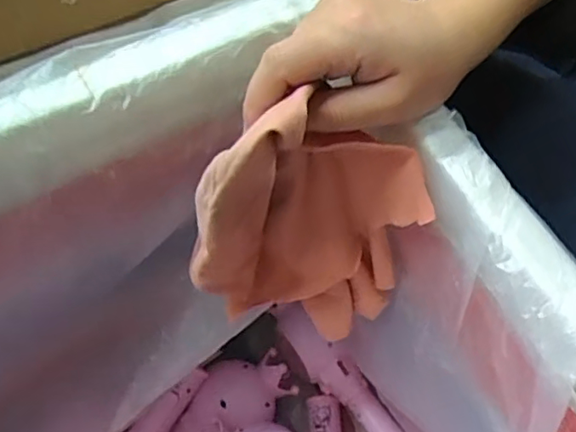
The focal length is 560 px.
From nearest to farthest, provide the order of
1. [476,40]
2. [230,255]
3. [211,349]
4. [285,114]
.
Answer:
[285,114]
[476,40]
[230,255]
[211,349]

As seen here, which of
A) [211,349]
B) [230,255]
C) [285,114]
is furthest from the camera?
[211,349]

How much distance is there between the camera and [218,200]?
0.277 m

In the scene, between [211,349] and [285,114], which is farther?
[211,349]

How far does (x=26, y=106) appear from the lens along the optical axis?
0.970 ft

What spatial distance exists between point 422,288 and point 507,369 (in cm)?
6.4

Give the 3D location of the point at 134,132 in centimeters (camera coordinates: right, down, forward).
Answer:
(-8.6, -4.7, 32.0)

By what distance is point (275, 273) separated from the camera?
357 millimetres

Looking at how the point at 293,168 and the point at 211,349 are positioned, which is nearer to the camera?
the point at 293,168

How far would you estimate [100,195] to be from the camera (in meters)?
0.338

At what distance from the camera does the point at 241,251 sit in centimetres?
32.1

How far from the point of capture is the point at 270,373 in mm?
580

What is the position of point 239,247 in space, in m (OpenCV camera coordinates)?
(-0.027, 0.018, 0.317)

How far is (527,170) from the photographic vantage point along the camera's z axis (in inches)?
12.47

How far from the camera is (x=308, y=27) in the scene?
25.7 cm

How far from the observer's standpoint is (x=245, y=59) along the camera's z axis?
0.320m

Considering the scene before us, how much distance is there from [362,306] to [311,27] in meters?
0.185

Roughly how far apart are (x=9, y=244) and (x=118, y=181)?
71 mm

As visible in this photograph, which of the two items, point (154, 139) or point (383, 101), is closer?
point (383, 101)

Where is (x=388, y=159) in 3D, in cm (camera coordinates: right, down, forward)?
(5.1, -2.9, 28.5)

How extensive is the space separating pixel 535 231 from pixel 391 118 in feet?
0.282

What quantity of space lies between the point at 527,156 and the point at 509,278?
10.1cm

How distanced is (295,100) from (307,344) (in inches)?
14.93
